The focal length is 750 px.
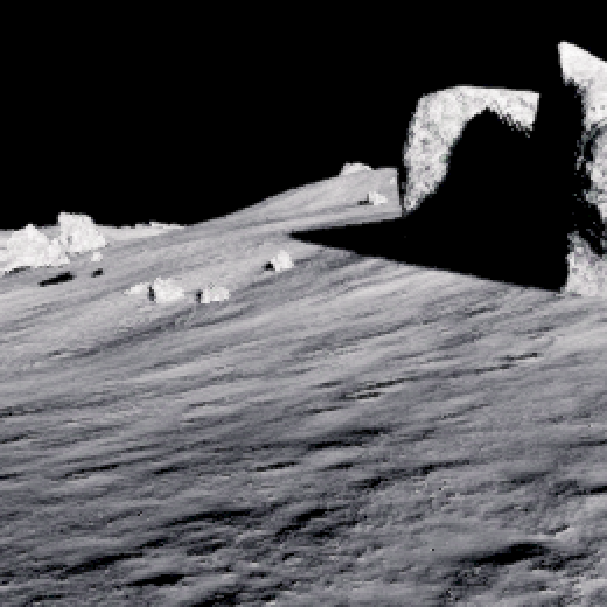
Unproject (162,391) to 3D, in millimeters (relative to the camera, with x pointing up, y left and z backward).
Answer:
(-2601, 4063, -20956)

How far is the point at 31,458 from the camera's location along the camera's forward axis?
15348 millimetres

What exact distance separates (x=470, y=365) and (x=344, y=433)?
508 centimetres

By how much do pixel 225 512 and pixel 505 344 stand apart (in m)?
10.7

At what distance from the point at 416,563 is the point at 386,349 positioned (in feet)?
42.8

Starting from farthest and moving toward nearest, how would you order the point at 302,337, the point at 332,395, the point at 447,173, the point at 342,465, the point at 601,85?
the point at 447,173 → the point at 302,337 → the point at 601,85 → the point at 332,395 → the point at 342,465

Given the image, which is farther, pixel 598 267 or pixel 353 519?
pixel 598 267

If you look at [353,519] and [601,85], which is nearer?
[353,519]

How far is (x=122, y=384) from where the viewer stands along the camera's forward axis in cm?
2337

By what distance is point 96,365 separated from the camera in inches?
1122

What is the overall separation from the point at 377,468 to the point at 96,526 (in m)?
4.30

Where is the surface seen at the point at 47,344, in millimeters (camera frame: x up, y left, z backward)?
(-2274, 13128, -37550)

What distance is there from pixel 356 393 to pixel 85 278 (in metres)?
48.1

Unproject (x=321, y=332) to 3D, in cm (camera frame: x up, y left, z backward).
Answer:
(-114, -53, -2523)

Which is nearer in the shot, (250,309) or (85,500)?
(85,500)

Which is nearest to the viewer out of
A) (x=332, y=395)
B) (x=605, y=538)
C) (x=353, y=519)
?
(x=605, y=538)

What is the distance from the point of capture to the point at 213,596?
299 inches

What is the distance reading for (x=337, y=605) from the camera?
7.12 metres

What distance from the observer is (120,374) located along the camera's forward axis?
25193mm

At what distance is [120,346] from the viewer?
32.5m

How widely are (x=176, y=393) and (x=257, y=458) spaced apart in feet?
26.3

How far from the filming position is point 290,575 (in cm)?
793

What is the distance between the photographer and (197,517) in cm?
1015
